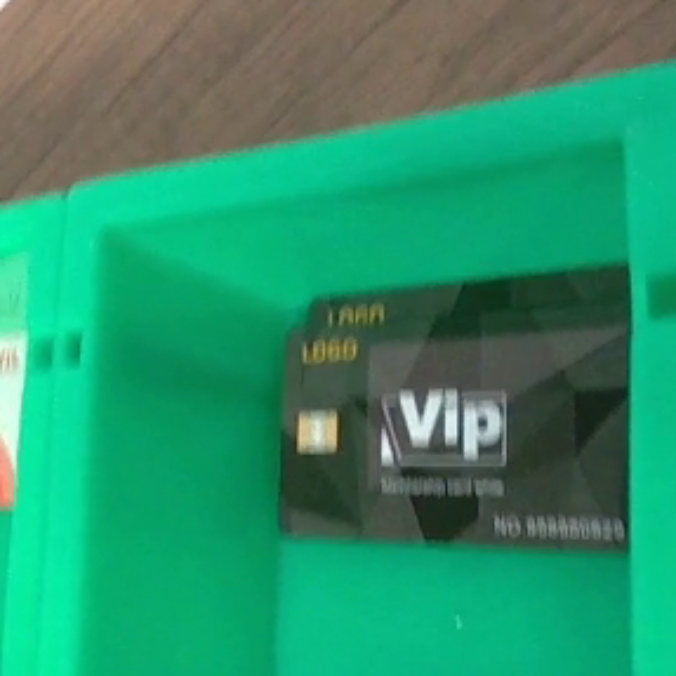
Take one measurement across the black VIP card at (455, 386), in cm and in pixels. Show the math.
Real span ≈ 5.9 cm
Edge pixels: (455, 286), (455, 540)
Span in the image = 540 - 286 = 254 px
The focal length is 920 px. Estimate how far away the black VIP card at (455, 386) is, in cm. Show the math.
Distance from the camera = focal length × real span / span in the image = 920 × 5.9 / 254 = 21.4 cm
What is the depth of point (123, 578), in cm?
19.2
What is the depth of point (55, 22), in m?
0.320
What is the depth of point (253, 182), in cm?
17.3
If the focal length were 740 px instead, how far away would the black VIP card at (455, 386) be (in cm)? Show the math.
Distance from the camera = focal length × real span / span in the image = 740 × 5.9 / 254 = 17.2 cm
